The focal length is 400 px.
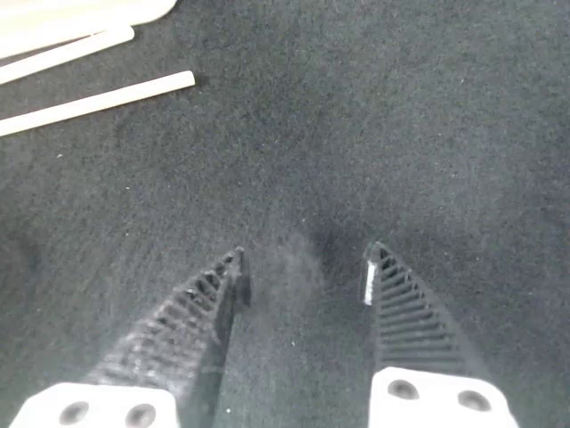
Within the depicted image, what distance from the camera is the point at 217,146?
170mm

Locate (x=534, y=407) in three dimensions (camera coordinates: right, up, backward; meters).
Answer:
(0.094, -0.073, -0.148)

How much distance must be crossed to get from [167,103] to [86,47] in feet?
0.15

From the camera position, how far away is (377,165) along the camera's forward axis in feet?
0.54

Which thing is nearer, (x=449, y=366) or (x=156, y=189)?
(x=449, y=366)

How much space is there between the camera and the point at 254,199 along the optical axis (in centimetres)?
16.6

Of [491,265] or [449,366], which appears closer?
[449,366]

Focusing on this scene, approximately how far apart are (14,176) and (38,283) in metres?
0.05

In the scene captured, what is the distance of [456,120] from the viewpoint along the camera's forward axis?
0.537 ft

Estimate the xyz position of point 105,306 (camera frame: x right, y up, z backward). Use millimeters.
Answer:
(-71, -40, -165)

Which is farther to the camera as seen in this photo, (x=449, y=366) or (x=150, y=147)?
(x=150, y=147)

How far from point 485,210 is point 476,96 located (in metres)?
0.05

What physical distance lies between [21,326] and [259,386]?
0.331ft

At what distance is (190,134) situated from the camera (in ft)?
0.56

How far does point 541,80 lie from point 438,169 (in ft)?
0.18

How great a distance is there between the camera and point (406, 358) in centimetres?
8.9

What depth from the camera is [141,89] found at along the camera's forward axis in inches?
6.87

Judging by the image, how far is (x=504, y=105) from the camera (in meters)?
0.16

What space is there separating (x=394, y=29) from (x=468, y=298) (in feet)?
0.37

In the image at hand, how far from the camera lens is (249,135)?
169 mm

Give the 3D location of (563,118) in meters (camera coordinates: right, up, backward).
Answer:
(0.113, 0.036, -0.161)
